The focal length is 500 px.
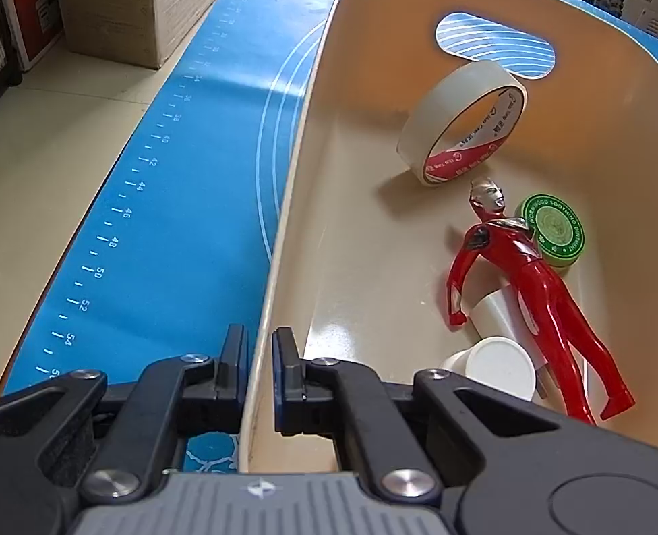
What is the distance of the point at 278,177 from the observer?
287mm

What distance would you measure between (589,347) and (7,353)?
699mm

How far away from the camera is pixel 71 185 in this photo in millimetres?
764

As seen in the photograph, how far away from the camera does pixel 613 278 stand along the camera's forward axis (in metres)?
0.264

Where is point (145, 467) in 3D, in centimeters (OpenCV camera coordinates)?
(-2.4, 2.8, 6.1)

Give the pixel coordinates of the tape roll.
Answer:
(460,130)

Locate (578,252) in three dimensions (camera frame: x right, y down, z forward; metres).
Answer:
(0.147, -0.005, 0.271)

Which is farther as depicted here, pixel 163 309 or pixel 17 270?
pixel 17 270

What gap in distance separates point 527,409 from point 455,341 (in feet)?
0.581

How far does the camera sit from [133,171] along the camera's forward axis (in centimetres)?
27.0

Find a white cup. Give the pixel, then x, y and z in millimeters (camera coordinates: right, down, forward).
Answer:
(495, 362), at (68, 39, 195)

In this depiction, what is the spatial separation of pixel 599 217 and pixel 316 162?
185mm

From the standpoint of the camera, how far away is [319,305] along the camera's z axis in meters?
0.247

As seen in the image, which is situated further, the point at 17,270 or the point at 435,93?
the point at 17,270

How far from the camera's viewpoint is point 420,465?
0.067 meters

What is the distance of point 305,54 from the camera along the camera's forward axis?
0.352 metres

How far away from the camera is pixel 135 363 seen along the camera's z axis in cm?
21.7

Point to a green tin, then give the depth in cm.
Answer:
[559, 235], 27.5 cm

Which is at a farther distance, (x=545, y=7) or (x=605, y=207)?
(x=605, y=207)

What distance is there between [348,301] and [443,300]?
5.2cm
